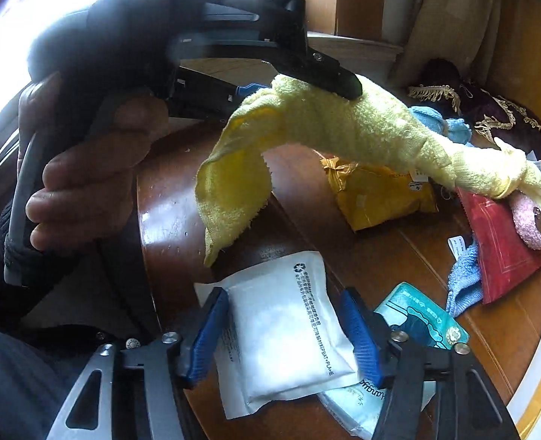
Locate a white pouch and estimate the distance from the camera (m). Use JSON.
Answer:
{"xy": [280, 341], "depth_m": 0.096}

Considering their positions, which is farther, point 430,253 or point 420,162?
point 430,253

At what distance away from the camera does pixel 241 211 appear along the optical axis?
0.134 meters

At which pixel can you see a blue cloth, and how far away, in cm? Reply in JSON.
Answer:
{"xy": [465, 274], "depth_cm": 10.9}

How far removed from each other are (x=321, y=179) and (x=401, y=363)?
15.0 centimetres

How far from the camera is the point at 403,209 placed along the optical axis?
143 mm

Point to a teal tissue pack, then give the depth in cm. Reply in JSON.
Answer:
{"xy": [420, 319], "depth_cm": 9.0}

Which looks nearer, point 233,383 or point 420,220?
point 233,383

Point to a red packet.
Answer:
[502, 243]

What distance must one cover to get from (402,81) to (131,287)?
526mm

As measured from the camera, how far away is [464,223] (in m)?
0.149

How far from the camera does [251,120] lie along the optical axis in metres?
0.116

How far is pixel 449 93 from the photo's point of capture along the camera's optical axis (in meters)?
0.266

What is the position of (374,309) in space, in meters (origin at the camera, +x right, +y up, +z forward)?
(0.059, -0.051, 0.116)

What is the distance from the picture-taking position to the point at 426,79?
0.981ft

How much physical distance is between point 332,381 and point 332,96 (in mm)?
144

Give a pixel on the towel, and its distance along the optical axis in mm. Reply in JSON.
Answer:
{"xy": [352, 130], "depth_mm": 117}

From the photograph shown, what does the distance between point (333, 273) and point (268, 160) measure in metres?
0.117

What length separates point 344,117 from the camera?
0.114m

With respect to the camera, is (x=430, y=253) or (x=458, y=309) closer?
(x=458, y=309)

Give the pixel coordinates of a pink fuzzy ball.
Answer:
[529, 221]

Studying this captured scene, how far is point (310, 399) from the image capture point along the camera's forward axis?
89mm

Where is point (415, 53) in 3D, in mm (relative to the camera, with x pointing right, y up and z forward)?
(262, 317, 283)
